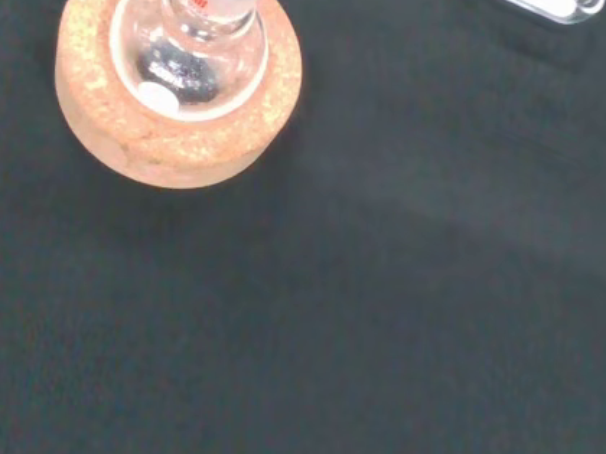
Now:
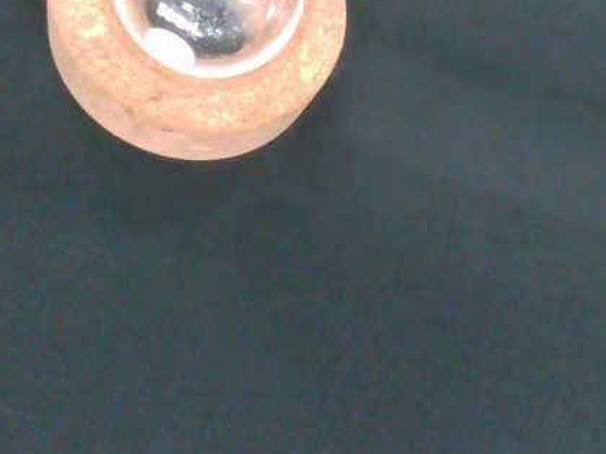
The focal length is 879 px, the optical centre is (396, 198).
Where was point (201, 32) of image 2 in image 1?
[183, 84]
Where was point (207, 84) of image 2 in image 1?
[188, 126]
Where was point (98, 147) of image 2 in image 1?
[96, 178]
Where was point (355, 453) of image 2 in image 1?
[310, 432]
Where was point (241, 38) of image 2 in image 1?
[216, 89]
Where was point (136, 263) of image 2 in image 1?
[127, 273]
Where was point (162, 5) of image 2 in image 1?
[153, 63]
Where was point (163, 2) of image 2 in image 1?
[154, 61]
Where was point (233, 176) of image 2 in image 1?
[208, 202]
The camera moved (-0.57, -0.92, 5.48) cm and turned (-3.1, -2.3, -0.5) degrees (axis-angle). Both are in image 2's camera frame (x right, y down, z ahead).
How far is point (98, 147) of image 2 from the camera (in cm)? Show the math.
Match in image 1: (96, 178)
Lens distortion: small
With the camera's turn undone = (96, 178) rotated by (3.1, 2.3, 0.5) degrees = (135, 128)
Disparity in x = 135 - 98 = 37 px
Pixels from centre = 135 - 396 = -261 px
Depth = (focal length * move right - pixels from centre * move ahead) / disparity = (879 * (-0.57) - (-261) * 5.48) / 37 = (-501.03 - (-1430.28)) / 37 = 929.25 / 37 = 25.1 cm
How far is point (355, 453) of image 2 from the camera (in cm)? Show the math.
Match in image 1: (310, 432)
Lens distortion: small
With the camera's turn undone = (310, 432) rotated by (3.1, 2.3, 0.5) degrees = (345, 381)
Disparity in y = 381 - 453 = -72 px
Pixels from centre = 381 - 198 = 183 px
Depth = (focal length * move down - pixels from centre * move ahead) / disparity = (879 * (-0.92) - 183 * 5.48) / (-72) = (-808.68 - 1002.84) / (-72) = -1811.52 / (-72) = 25.2 cm
